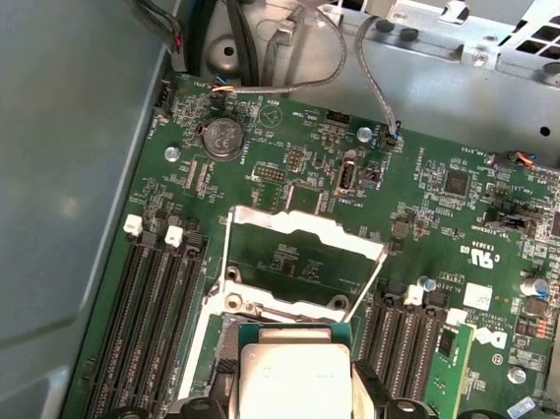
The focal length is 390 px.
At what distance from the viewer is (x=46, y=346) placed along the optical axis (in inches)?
6.39

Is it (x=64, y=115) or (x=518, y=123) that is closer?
(x=64, y=115)

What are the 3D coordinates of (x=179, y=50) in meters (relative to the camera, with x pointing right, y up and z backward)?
(-0.050, 0.079, -0.193)

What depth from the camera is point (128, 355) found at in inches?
7.37

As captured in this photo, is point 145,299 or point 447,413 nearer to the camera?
point 447,413

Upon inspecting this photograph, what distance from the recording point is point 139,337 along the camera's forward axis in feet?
0.625

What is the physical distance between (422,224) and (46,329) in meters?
0.180

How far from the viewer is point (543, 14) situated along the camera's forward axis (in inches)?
7.35

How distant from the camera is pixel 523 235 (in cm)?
20.0

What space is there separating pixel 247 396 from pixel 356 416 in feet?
0.132

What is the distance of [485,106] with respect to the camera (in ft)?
0.727

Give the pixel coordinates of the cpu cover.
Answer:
(296, 226)

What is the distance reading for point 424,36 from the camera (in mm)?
223

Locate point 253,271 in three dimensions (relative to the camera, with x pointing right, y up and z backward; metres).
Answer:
(-0.013, -0.031, -0.196)

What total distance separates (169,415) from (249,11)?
0.215 m

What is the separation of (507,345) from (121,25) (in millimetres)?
231

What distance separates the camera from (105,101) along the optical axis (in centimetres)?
16.0

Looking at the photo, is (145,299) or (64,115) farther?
(145,299)
